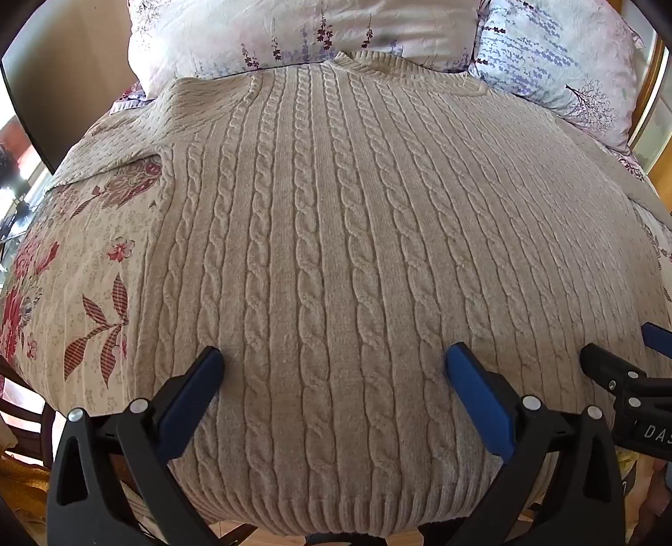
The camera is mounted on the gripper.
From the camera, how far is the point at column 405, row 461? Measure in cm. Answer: 8.6 centimetres
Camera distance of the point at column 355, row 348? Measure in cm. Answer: 11.0 centimetres
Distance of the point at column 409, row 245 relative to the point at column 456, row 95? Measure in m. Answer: 0.244 metres
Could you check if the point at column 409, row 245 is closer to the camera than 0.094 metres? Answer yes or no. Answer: No
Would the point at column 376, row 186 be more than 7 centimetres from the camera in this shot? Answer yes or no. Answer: Yes
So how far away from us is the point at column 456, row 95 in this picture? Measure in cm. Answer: 23.9 centimetres
